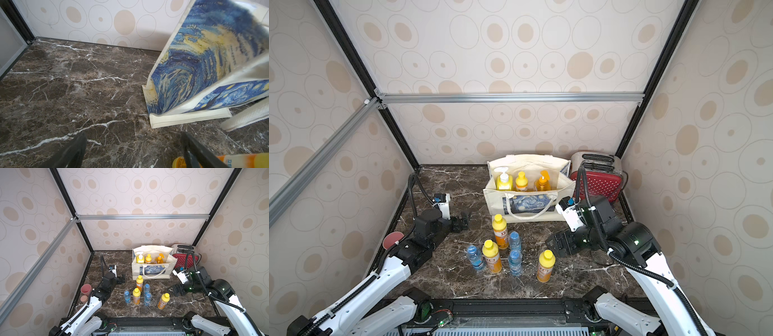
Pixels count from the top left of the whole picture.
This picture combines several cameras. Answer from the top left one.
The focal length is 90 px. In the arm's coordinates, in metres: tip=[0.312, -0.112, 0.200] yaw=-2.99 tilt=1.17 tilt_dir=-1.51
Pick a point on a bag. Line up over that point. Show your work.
Bag: at (189, 65)
Going straight down, the gripper lands at: (118, 154)
Offset right in the picture ~ 0.110 m
Offset up in the picture ~ 0.121 m
Picture right, in the arm's axes = (cos(yaw), sin(yaw)) = (cos(-2.99), sin(-2.99)) = (-0.989, -0.151)
Picture up, in the arm's axes = (-sin(yaw), cos(yaw)) = (0.151, -0.989)
Move = offset right * picture right + offset up * picture up = 0.110 * (-0.989, -0.151) + 0.121 * (0.151, -0.989) = (-0.091, -0.136) m
Goal = tip + move = (0.312, -0.112) + (-0.091, -0.136) = (0.221, -0.248) m
Distance to move = sqrt((-0.091)**2 + (-0.136)**2) = 0.164 m
Lined up before the move (within 0.02 m)? 0.164 >= 0.02, so no
